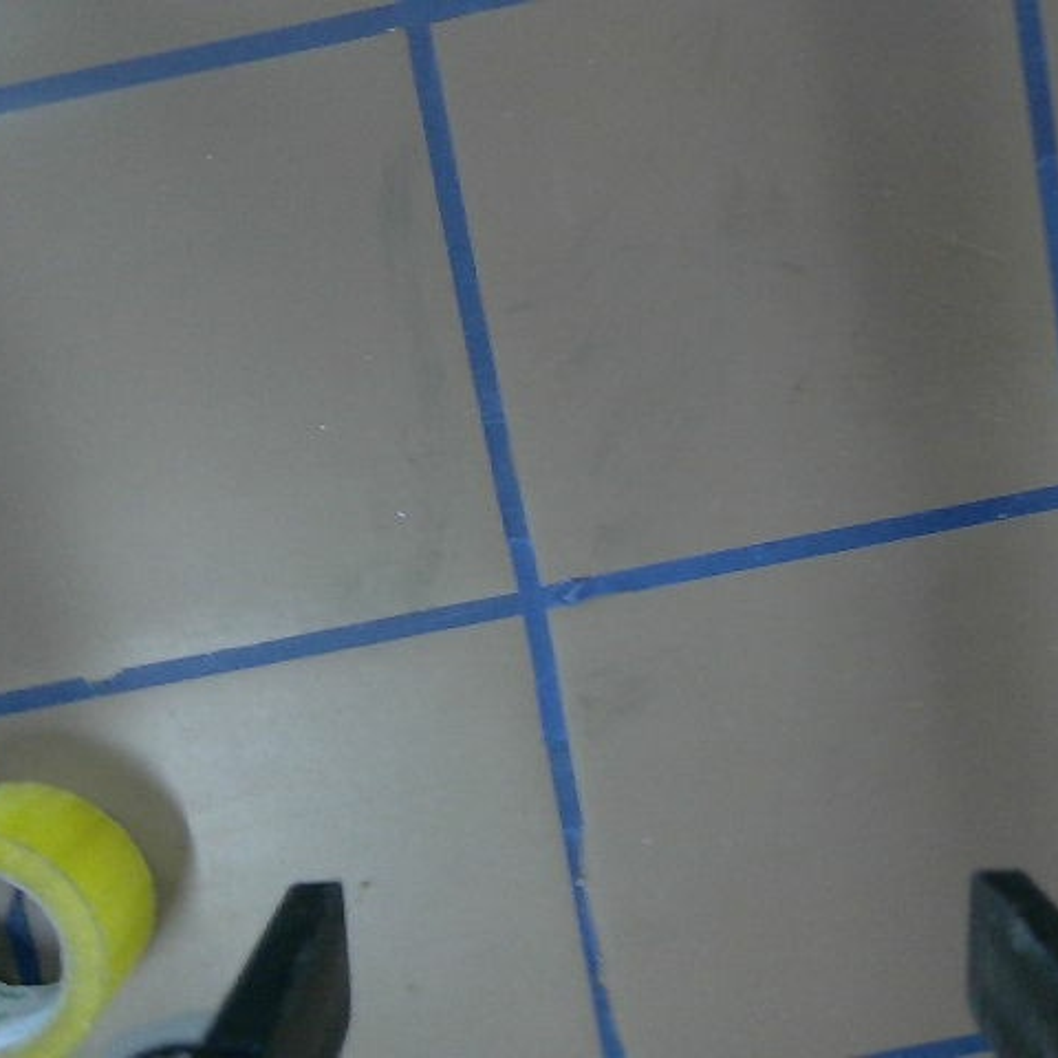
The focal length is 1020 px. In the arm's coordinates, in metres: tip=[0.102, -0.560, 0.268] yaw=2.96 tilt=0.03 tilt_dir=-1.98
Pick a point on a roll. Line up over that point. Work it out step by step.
Roll: pixel (29, 836)
Going straight down, the gripper lands at: (603, 623)
Error right in the picture ≈ -0.225 m
Error up in the picture ≈ -0.075 m
Picture right, in the arm's axes = (cos(yaw), sin(yaw)) = (cos(2.96), sin(2.96)) = (-0.984, 0.181)
Picture up, in the arm's axes = (-sin(yaw), cos(yaw)) = (-0.181, -0.984)
Move = error right × picture right + error up × picture up = -0.225 × (-0.984, 0.181) + (-0.075) × (-0.181, -0.984) = (0.235, 0.033) m
Target = tip + move = (0.102, -0.560) + (0.235, 0.033) = (0.337, -0.527) m
Length of the move = √(0.235² + 0.033²) = 0.237 m
Lined up already (within 0.02 m)? 0.237 ≥ 0.02, so no
